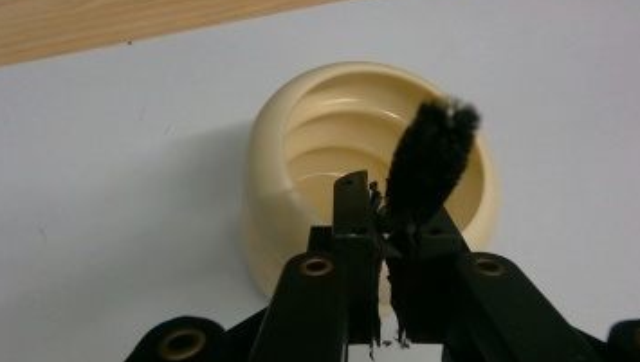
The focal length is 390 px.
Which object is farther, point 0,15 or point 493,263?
point 0,15

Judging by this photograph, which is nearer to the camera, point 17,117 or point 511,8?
point 17,117

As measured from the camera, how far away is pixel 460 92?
301 millimetres

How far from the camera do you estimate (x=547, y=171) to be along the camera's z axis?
28.3 cm

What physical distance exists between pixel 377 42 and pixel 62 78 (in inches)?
8.47

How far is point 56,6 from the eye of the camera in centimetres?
29.3

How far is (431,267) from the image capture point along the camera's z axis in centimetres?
7.7

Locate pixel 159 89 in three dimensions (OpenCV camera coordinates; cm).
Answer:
(-10.0, -5.8, 25.4)

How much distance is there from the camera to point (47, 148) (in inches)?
8.83

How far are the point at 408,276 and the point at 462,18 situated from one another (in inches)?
12.82

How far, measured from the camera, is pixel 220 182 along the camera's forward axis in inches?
9.17

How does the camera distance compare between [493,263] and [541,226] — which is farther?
[541,226]

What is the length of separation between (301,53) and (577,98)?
9.40 inches

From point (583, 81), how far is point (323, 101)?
29.0cm

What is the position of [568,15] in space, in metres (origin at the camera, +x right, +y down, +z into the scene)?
(0.247, -0.165, 0.376)

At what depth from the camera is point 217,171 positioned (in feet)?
0.773

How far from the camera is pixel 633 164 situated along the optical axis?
0.303 m

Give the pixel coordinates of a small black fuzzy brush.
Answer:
(429, 164)
